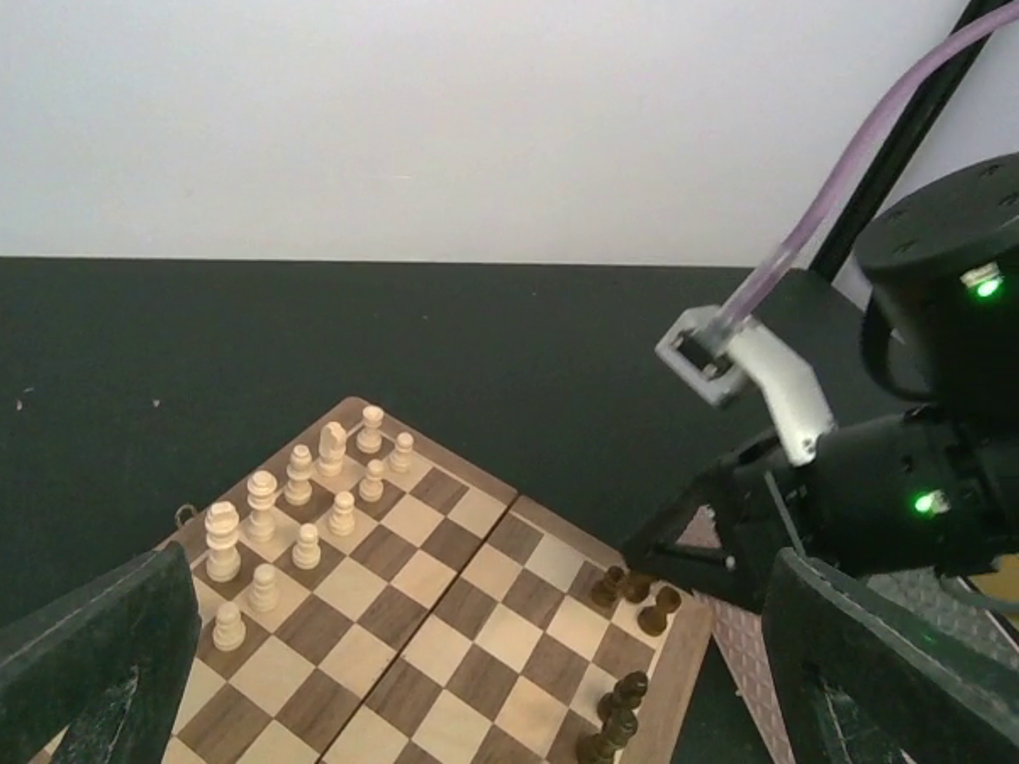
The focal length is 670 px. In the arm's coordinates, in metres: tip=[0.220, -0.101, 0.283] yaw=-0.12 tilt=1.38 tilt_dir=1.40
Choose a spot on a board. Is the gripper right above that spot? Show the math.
Board: at (309, 688)
Spot straight below the gripper: below the picture
Gap right in the picture ≈ -0.030 m
Gap up in the picture ≈ 0.105 m
Picture right, in the arm's axes = (cos(yaw), sin(yaw)) = (cos(-0.12), sin(-0.12)) = (0.993, -0.120)
Picture up, in the arm's axes = (-sin(yaw), cos(yaw)) = (0.120, 0.993)
Move = gap right × picture right + gap up × picture up = -0.030 × (0.993, -0.120) + 0.105 × (0.120, 0.993) = (-0.017, 0.108) m
New position = tip + move = (0.220, -0.101) + (-0.017, 0.108) = (0.203, 0.007) m
Length of the move = √((-0.017)² + 0.108²) = 0.109 m
Lined up (within 0.02 m)? 0.109 ≥ 0.02, so no
